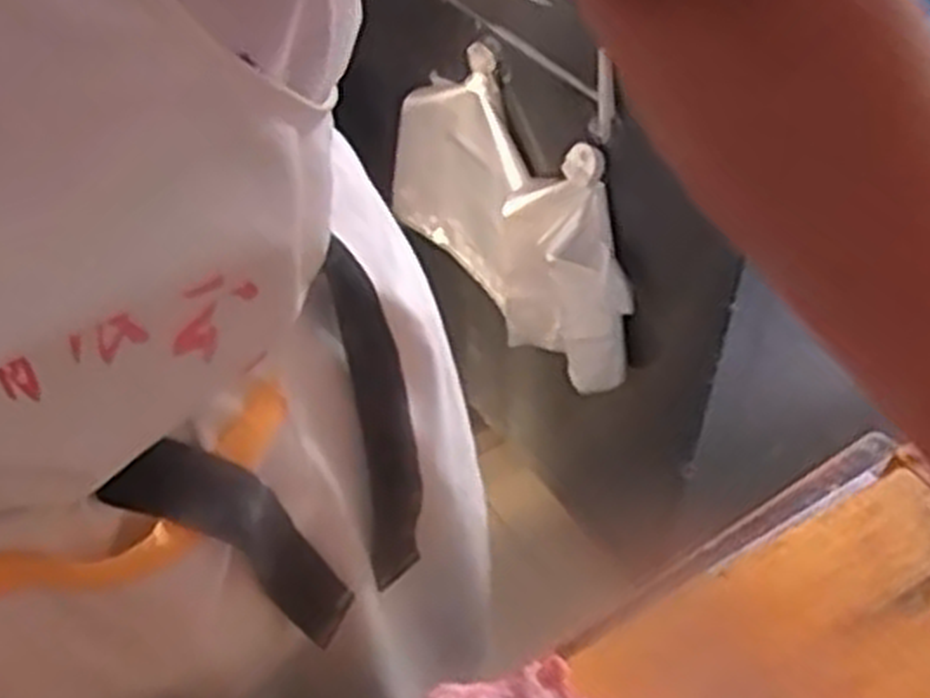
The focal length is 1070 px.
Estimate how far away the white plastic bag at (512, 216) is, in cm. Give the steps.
Edge pixels: (400, 107), (627, 367)
Actual size ≈ 37.2 cm
Size in pixels = √((627 − 400)² + (367 − 107)²) = 345 px
Depth = focal length × actual size ÷ size in pixels = 1070 × 37.2 ÷ 345 = 115.4 cm
